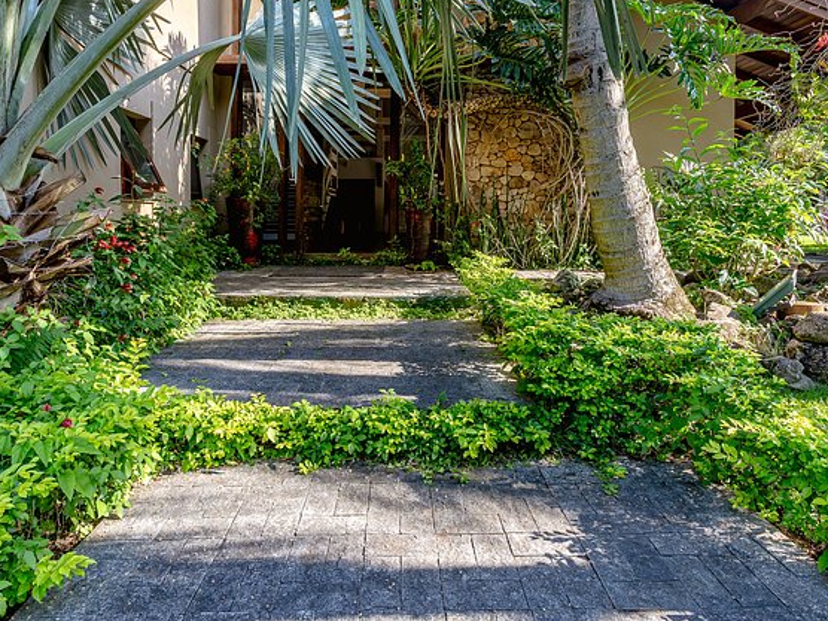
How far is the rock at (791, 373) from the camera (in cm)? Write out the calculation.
Endpoints: (775, 357), (812, 388)
True size ≈ 32.4 cm
Apparent size = √((812 - 775)² + (388 - 357)²) = 48 px
Focal length ≈ 560 px
Depth = focal length · true size / apparent size = 560 · 32.4 / 48 = 378.0 cm
